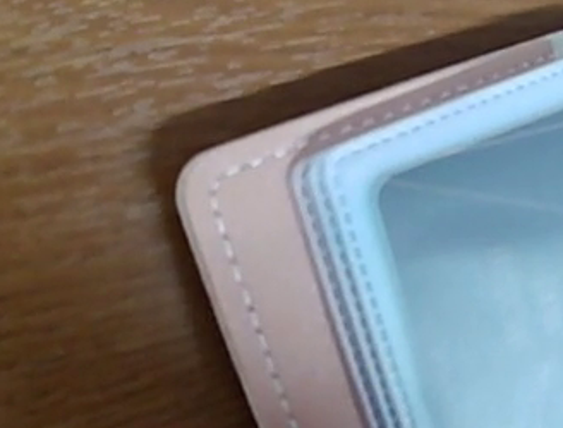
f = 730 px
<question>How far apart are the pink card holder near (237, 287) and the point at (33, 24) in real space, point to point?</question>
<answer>38 mm</answer>
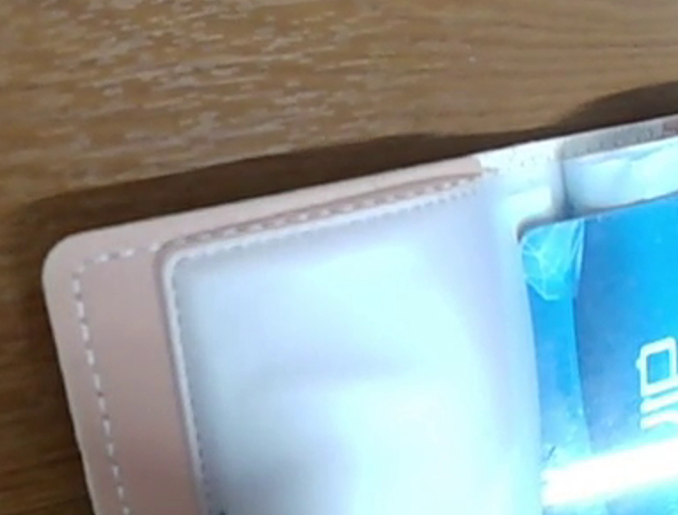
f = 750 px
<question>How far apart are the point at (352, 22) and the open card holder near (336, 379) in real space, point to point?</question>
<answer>46 mm</answer>
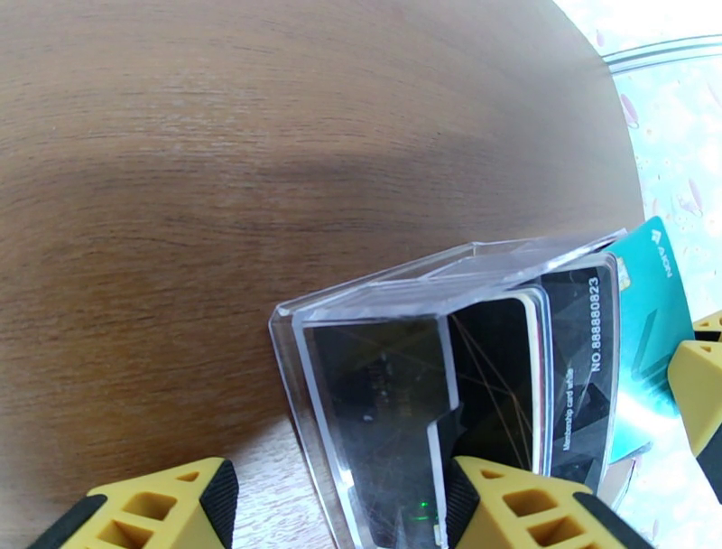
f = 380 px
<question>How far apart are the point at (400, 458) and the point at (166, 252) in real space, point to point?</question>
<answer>76 mm</answer>
